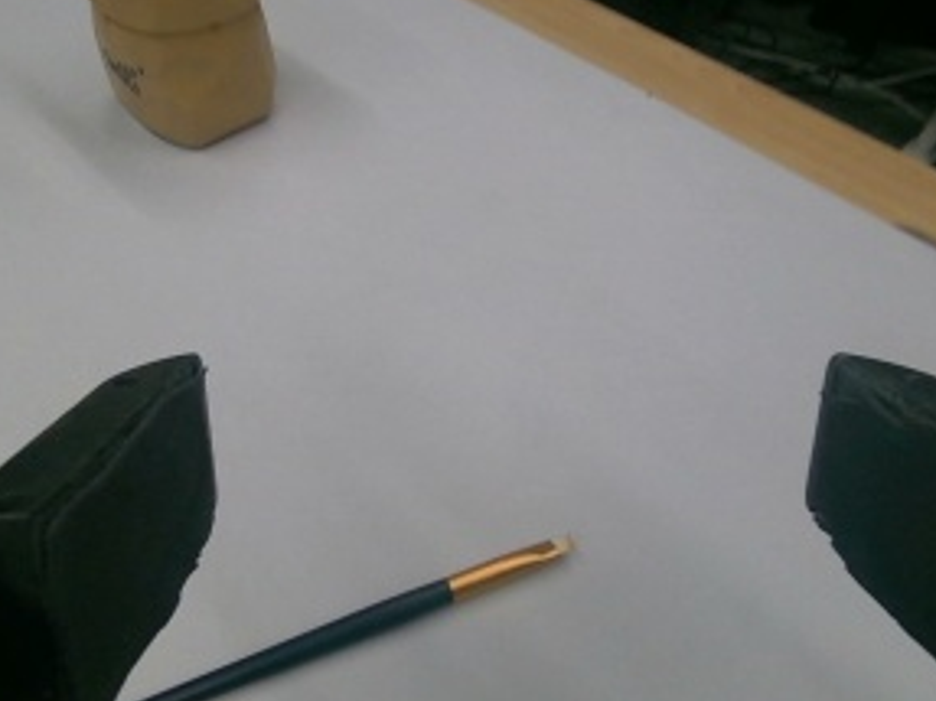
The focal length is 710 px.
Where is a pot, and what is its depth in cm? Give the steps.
Position in the image: (184, 47)
Endpoints: (103, 54), (266, 24)
Size in the image = sqrt((266 - 103)**2 + (54 - 24)**2) = 166 px
Real size ~ 7.4 cm
Depth = focal length * real size / size in the image = 710 * 7.4 / 166 = 31.7 cm
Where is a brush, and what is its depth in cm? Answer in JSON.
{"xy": [376, 617], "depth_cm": 20.0}
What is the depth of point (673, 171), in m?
0.35
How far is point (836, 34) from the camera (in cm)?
181.7
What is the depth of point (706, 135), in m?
0.37
